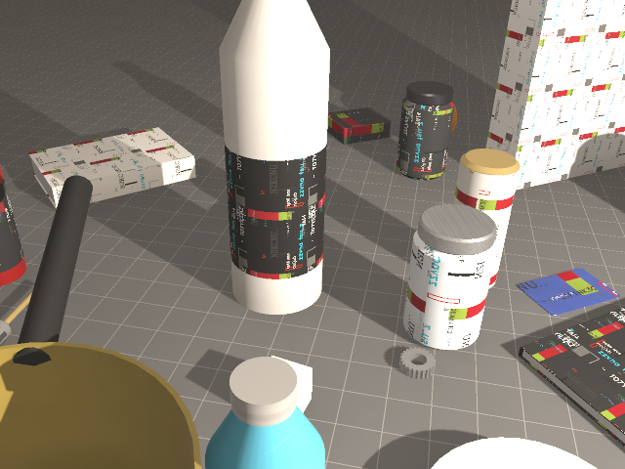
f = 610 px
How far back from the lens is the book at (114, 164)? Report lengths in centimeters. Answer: 77.1
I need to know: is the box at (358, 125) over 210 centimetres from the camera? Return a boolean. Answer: False
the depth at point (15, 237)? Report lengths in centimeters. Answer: 59.2
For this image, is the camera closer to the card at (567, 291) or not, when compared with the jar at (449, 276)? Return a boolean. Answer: False
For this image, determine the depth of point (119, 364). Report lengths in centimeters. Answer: 34.7
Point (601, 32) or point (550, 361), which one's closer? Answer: point (550, 361)
